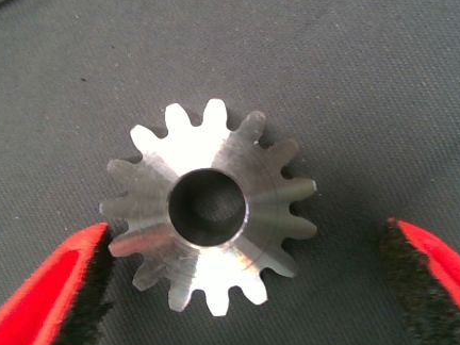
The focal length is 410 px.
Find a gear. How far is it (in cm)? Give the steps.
Location: (212, 266)
Endpoints: (166, 277), (263, 115)
Apparent size = sqrt((263 - 166)**2 + (277 - 115)**2) = 189 px
Physical size ~ 4.0 cm
Depth = focal length * physical size / apparent size = 410 * 4.0 / 189 = 8.7 cm
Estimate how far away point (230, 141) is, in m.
0.089
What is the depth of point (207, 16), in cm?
9.8
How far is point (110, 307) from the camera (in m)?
0.094
